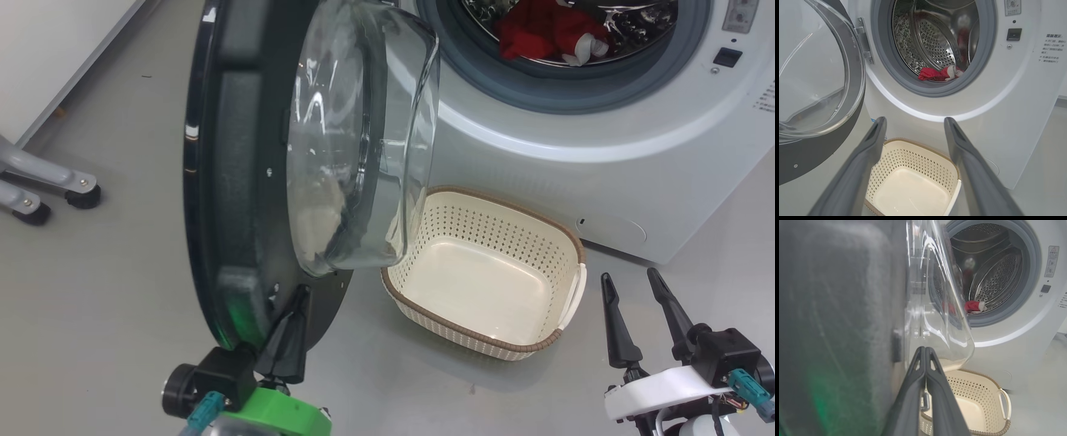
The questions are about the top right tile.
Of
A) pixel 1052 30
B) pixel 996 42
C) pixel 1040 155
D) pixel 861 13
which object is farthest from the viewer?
pixel 1040 155

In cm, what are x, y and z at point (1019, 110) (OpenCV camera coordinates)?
(19.4, 0.6, 31.3)

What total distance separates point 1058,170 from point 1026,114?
37.2 centimetres

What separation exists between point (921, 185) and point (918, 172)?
4.3 centimetres

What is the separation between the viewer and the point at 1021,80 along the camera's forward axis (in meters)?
0.286

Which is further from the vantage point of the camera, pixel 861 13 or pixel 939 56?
pixel 939 56

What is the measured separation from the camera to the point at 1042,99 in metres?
0.286

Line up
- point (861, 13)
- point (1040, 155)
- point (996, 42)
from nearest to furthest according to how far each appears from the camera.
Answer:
1. point (996, 42)
2. point (861, 13)
3. point (1040, 155)

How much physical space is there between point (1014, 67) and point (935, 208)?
40.7 centimetres

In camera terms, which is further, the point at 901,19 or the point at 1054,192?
the point at 901,19

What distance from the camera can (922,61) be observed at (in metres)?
0.688

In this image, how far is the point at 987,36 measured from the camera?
28.8cm

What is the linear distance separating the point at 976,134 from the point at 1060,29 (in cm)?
25.0

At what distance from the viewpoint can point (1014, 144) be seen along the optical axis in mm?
357

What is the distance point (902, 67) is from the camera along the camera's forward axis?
0.469 meters

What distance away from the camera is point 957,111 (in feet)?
1.302

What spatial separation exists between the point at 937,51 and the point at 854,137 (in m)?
0.575

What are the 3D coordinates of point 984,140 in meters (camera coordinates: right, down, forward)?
(0.158, 0.084, 0.389)

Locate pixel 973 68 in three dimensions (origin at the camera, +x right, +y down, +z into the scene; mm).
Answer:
(103, -82, 325)

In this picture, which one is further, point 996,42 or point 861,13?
point 861,13

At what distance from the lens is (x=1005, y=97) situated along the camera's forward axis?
0.311m

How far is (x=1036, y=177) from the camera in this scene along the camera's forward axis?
1.602 feet

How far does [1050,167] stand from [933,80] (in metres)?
0.500
